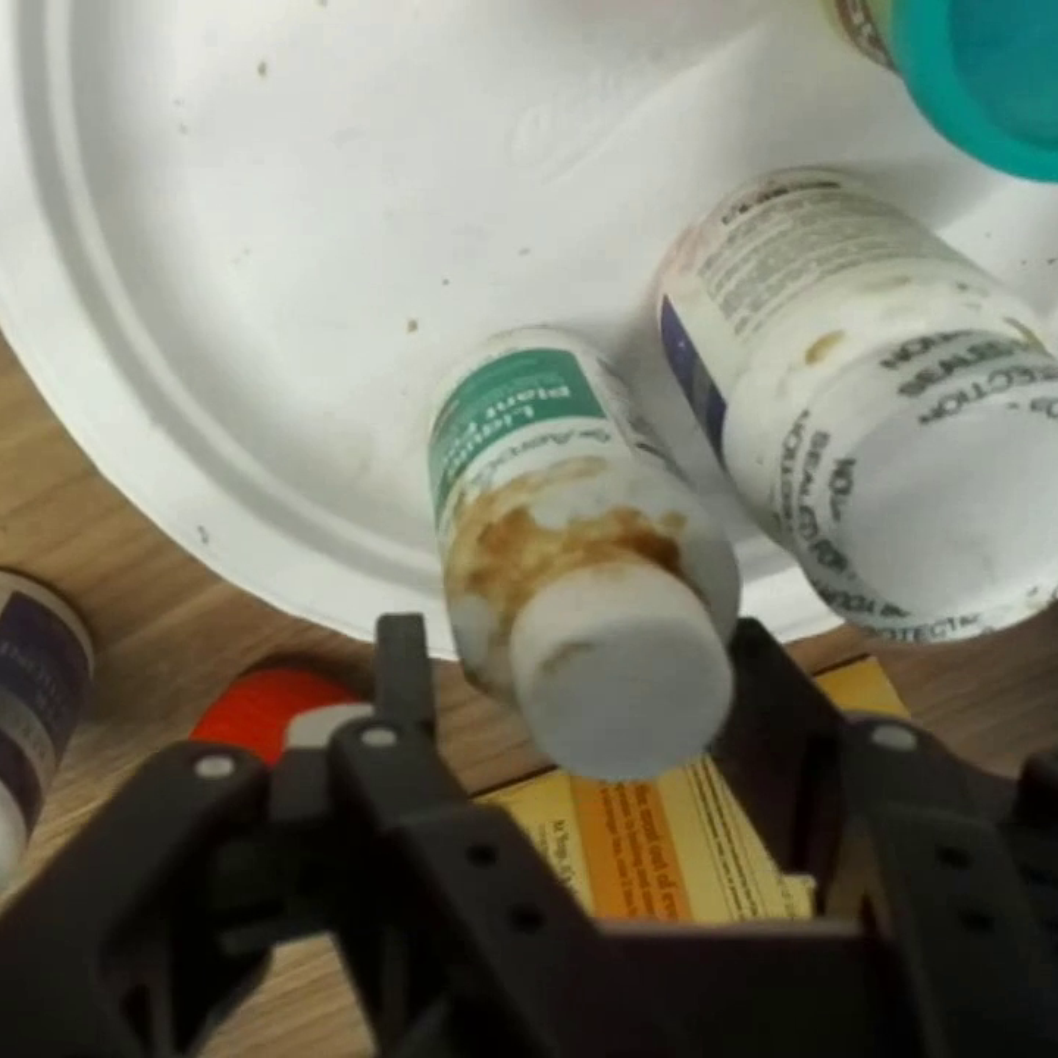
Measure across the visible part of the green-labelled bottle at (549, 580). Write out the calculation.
Physical span ≈ 4.0 cm
Opposite edges: (457, 647), (686, 483)
Span in the image = sqrt((686 - 457)^2 + (647 - 483)^2) = 282 px
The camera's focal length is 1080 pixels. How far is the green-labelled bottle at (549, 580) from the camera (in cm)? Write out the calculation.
Depth = focal length * physical span / span in the image = 1080 * 4.0 / 282 = 15.3 cm
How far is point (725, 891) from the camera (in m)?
0.220
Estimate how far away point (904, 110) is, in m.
0.186
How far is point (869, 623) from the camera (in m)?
0.141
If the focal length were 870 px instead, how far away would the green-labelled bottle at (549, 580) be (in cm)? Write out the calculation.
Depth = focal length * physical span / span in the image = 870 * 4.0 / 282 = 12.3 cm
